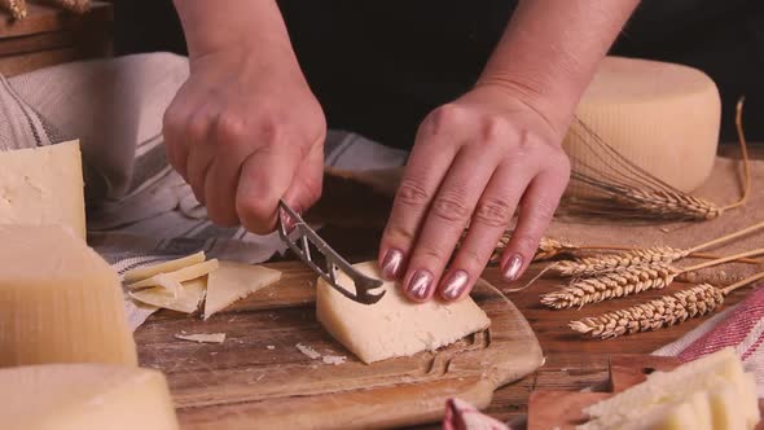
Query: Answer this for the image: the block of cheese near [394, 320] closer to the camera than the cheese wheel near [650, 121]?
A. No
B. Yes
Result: B.
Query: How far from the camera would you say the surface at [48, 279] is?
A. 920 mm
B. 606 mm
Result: A.
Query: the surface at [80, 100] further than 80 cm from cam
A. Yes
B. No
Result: A.
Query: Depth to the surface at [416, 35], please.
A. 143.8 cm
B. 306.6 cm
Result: A.
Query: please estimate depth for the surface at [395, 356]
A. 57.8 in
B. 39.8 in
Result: B.
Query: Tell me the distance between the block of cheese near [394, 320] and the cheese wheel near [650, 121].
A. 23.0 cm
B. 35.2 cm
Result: B.
